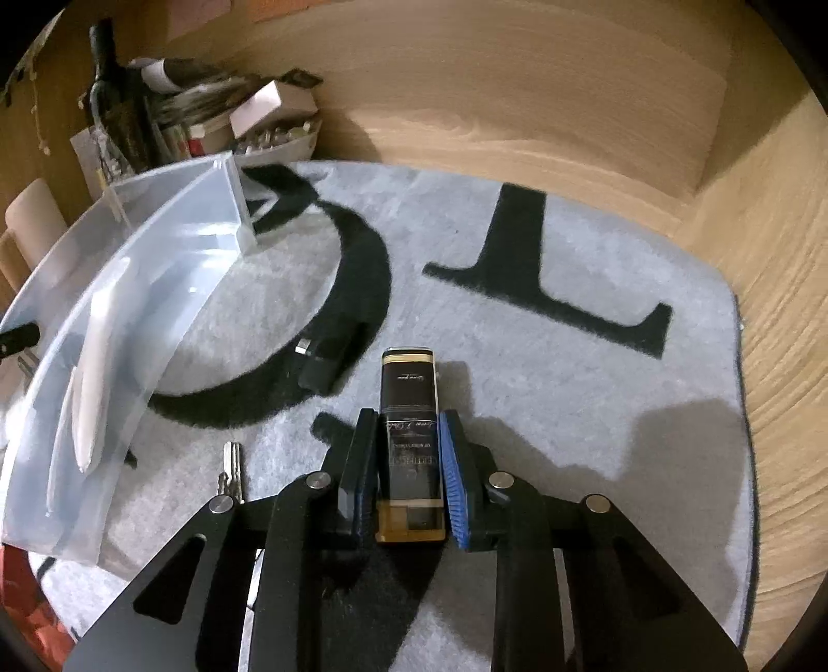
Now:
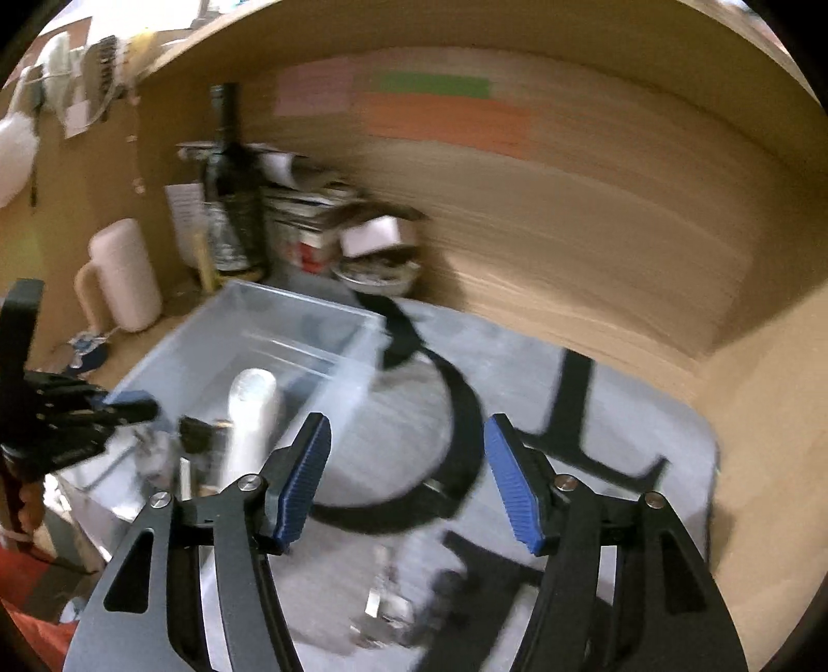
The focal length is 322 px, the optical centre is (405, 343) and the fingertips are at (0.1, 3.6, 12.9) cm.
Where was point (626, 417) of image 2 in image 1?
[605, 256]
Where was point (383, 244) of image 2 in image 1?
[269, 111]
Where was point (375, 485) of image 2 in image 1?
[233, 357]
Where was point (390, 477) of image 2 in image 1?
[252, 344]
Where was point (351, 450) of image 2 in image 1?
[212, 322]
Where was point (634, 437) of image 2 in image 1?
[619, 278]
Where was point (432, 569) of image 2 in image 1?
[294, 476]
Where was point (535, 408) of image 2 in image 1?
[466, 242]
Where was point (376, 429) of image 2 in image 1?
[245, 292]
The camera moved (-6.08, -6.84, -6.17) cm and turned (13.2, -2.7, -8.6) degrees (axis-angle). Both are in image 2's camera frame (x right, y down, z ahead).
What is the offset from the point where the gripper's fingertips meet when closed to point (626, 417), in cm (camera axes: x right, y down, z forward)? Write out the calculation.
Same point in image 1: (605, 256)
Lens distortion: too large to triangulate
Depth ≈ 24.7 cm
Right of the camera ≈ 21.1 cm
Down from the camera ≈ 7.1 cm
From the fingertips = (right, down, depth) - fingertips = (21.1, 7.1, 24.7) - (0.1, 3.6, 12.9) = (21.0, 3.5, 11.8) cm
Between the fingers? no
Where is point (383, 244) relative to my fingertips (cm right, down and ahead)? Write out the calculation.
Same point in image 1: (269, 111)
Lens distortion: too large to triangulate
Depth ≈ 32.7 cm
Right of the camera ≈ -2.3 cm
Down from the camera ≈ -10.5 cm
From the fingertips = (right, down, depth) - fingertips = (-2.3, -10.5, 32.7) - (0.1, 3.6, 12.9) = (-2.4, -14.1, 19.8) cm
Between the fingers? no
